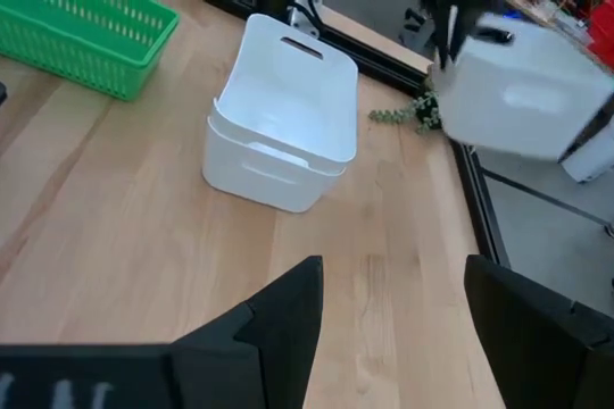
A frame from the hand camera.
Question: how much to nudge the hand left or right for the green basket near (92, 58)
Report lengths in centimetres.
Answer: left by 25.8

Question: wrist camera: gripper needs up or down to point at the green basket?
Answer: up

